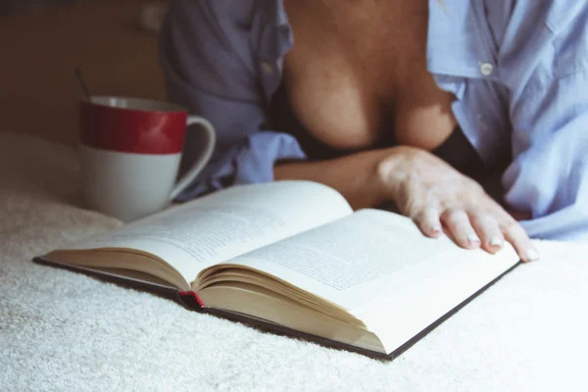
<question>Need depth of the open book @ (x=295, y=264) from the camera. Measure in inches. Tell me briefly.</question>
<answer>Maybe 23.4 in.</answer>
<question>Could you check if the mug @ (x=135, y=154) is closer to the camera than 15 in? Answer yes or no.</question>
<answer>no</answer>
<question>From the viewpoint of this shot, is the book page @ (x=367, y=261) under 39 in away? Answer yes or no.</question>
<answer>yes</answer>
